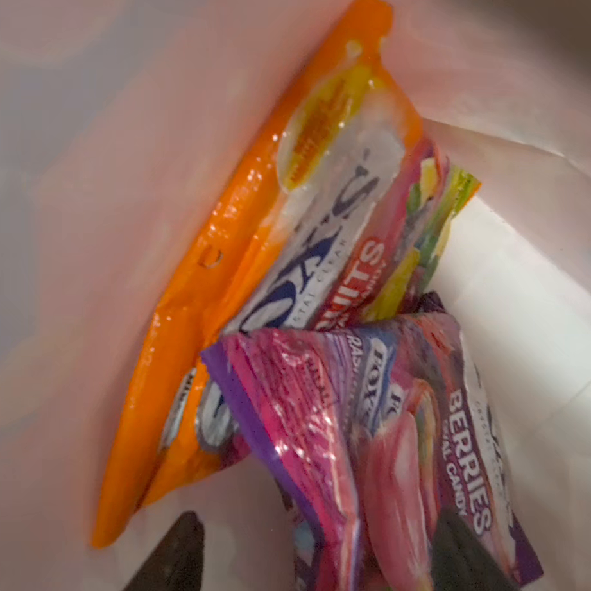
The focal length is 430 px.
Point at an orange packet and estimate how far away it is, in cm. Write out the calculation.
Position in the image: (344, 95)
Edges: (91, 543), (380, 65)
Size in pixels = √((380 − 91)² + (543 − 65)²) = 559 px
Actual size ≈ 13.7 cm
Depth = focal length × actual size ÷ size in pixels = 430 × 13.7 ÷ 559 = 10.5 cm
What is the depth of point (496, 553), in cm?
17.1
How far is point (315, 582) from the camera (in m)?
0.120
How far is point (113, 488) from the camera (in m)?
0.109
